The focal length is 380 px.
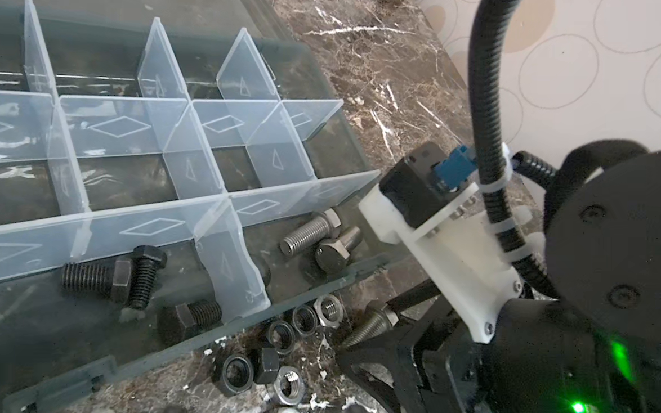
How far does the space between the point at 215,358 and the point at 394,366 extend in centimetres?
10.2

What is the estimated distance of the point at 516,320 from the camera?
0.200m

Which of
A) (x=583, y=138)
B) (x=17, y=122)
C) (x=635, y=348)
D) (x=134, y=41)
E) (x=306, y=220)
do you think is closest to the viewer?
(x=635, y=348)

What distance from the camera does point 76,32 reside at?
8.33 inches

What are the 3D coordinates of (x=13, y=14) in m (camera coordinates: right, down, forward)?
(-0.174, -0.099, 0.183)

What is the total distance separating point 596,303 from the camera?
117 mm

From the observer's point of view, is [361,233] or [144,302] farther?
[361,233]

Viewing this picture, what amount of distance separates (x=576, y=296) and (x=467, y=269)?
3.28 inches

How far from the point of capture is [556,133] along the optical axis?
0.678 metres

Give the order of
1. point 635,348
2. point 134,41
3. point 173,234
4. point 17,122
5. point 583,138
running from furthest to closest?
point 583,138 > point 134,41 > point 173,234 > point 17,122 > point 635,348

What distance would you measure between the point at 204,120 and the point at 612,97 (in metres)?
0.625

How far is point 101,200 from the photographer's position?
0.696 feet

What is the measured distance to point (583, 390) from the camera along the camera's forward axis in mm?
173

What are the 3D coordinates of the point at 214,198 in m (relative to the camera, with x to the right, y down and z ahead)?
(-0.064, -0.004, 0.197)

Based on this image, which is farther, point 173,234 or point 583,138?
point 583,138

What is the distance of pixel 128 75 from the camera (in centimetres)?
25.9

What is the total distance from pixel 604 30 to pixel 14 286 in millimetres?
768

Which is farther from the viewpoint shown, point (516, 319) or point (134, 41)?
point (134, 41)

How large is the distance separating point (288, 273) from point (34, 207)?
0.552 feet

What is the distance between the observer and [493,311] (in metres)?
0.205

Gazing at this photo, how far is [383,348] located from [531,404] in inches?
2.65

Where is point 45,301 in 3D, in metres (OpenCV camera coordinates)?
(-0.147, 0.046, 0.172)

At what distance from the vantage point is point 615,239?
0.124m
